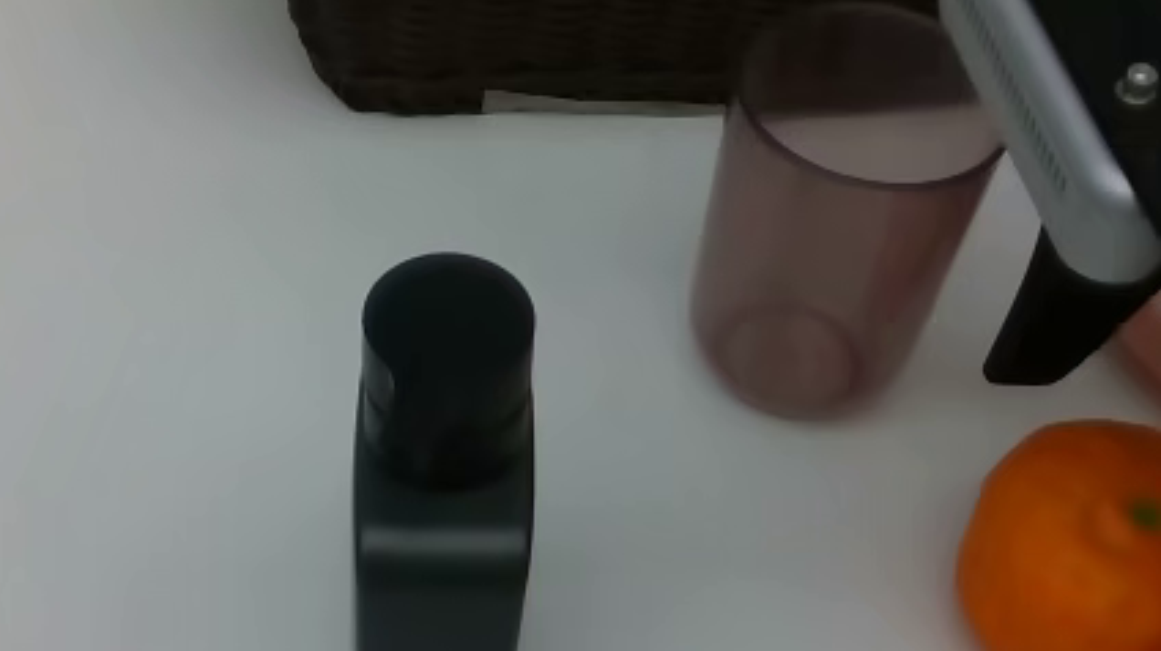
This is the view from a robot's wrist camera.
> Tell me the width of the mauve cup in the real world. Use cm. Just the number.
6.2
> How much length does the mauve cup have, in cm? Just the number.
11.5
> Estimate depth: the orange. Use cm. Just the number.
38.6
